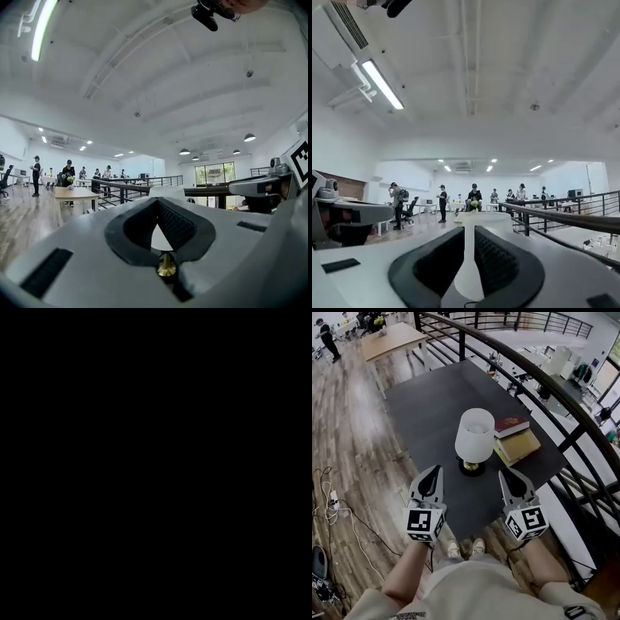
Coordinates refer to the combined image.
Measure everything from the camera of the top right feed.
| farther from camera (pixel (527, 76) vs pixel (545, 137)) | Pixel (545, 137). |
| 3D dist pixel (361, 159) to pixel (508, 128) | 4.52 m. |
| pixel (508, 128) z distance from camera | 3.49 m. |
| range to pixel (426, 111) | 3.48 m. |
